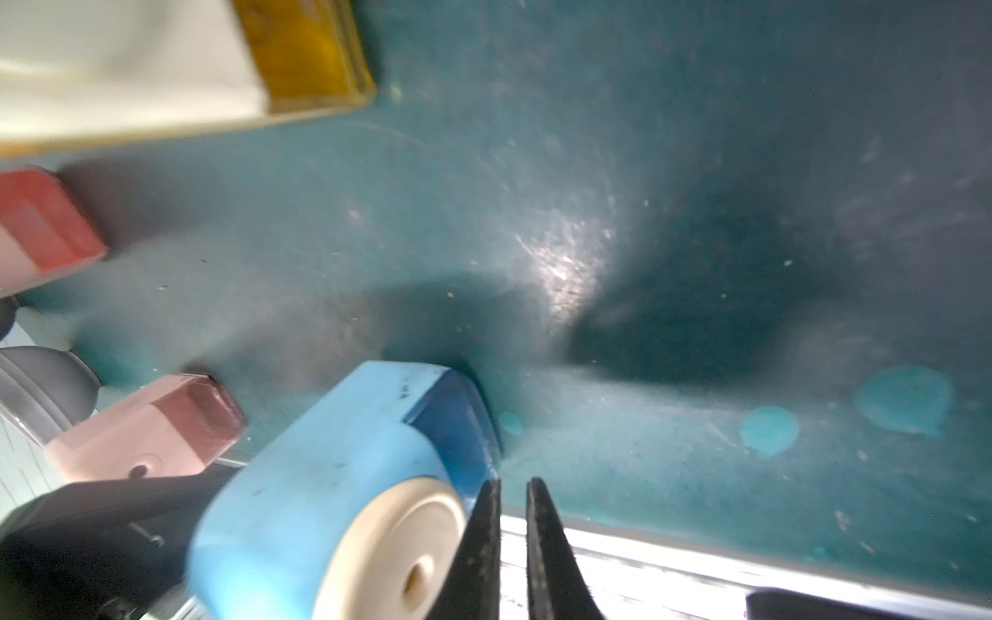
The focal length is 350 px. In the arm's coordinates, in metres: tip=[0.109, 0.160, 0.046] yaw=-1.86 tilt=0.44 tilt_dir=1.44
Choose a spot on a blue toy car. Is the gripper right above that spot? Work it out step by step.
Blue toy car: pixel (455, 423)
Where the gripper would land: (548, 403)
Gap right in the image ≈ -0.029 m
Gap up in the image ≈ -0.005 m
Image right, in the arm's axes = (cos(yaw), sin(yaw)) = (cos(-1.86), sin(-1.86)) = (-0.285, -0.958)
Image up, in the arm's axes = (-sin(yaw), cos(yaw)) = (0.958, -0.285)
Move = gap right * image right + gap up * image up = -0.029 * (-0.285, -0.958) + (-0.005) * (0.958, -0.285) = (0.003, 0.029) m
Goal = tip + move = (0.109, 0.160) + (0.003, 0.029) = (0.112, 0.189) m
Distance to move = sqrt(0.003^2 + 0.029^2) = 0.029 m
Lined up (within 0.02 m)? 0.029 >= 0.02, so no
